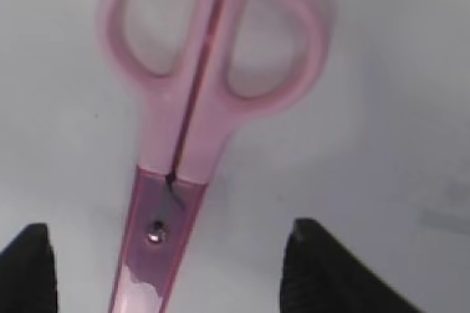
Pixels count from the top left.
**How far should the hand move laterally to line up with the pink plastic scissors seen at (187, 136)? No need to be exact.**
Compared with the fingertips, the pink plastic scissors seen at (187, 136) sits off to the side by 6 millimetres to the right.

